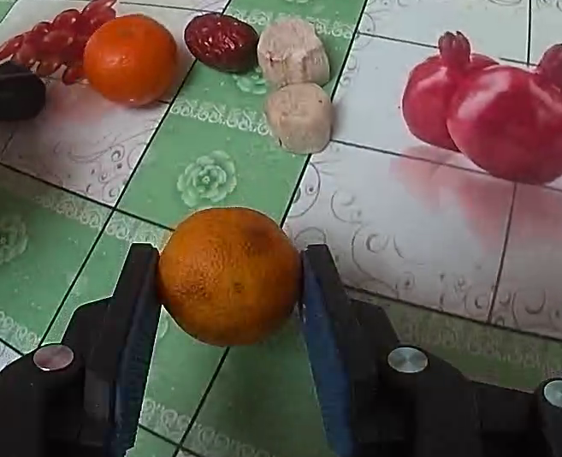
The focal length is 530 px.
What distance separates the point at x=236, y=103 from the camera (centimeters)? Number only.
18.5
What distance separates the point at x=276, y=429 from the camera (centimeters)? Number only.
13.6
What distance separates the point at x=192, y=64 from the camera (centimeters)? Number only.
19.7
What distance separates the point at x=325, y=135 from the camera (centimeters)? Number only.
16.6
What distance separates the point at x=488, y=220 from the camera (centimeters)? Number only.
15.0
